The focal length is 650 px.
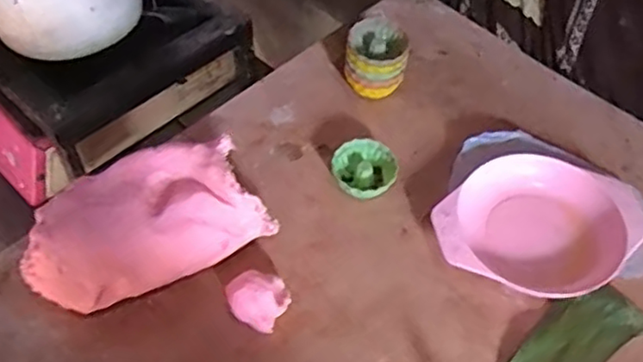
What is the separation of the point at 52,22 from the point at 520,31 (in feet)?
1.859

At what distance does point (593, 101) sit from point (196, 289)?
0.477 m

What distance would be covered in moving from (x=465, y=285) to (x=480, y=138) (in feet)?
0.519

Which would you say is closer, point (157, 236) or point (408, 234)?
point (157, 236)

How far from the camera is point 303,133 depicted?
0.675 m

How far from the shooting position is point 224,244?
537mm

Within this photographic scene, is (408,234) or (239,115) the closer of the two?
(408,234)

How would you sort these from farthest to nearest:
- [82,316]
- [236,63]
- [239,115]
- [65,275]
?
[236,63] → [239,115] → [82,316] → [65,275]

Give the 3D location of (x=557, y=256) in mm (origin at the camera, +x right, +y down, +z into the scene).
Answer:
(213, 68, 584)

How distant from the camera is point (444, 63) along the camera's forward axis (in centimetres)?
74.2

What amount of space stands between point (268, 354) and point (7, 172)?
538mm

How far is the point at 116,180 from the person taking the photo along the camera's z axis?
0.529 meters

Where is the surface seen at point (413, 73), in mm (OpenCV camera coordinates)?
(103, -121, 727)

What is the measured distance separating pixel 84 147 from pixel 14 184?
0.149 metres

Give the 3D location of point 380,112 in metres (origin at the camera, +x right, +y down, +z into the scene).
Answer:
(0.063, -0.074, 0.694)

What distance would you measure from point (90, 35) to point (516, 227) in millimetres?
587

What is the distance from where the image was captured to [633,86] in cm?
70.1

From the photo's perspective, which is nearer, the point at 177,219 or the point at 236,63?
the point at 177,219

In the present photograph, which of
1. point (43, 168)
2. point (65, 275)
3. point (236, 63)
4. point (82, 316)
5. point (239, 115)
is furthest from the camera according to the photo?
point (236, 63)

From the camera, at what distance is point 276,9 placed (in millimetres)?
1144

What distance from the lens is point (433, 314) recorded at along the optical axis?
1.824 feet

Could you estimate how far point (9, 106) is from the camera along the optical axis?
841 mm

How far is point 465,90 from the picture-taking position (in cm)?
72.0
